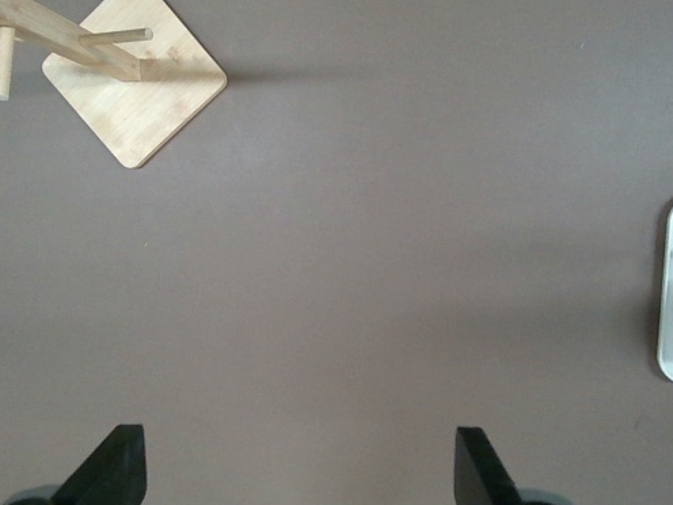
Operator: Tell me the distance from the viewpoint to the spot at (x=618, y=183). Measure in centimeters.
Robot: 59.1 cm.
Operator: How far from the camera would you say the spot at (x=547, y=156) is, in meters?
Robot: 0.592 m.
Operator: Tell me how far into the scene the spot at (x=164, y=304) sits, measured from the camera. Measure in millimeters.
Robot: 641 mm.
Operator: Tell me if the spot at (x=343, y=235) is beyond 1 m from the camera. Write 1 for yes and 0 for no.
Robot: 0
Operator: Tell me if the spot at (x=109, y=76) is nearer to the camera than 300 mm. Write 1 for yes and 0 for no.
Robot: 0
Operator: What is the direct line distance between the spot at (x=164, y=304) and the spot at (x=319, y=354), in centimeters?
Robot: 19.9 cm.
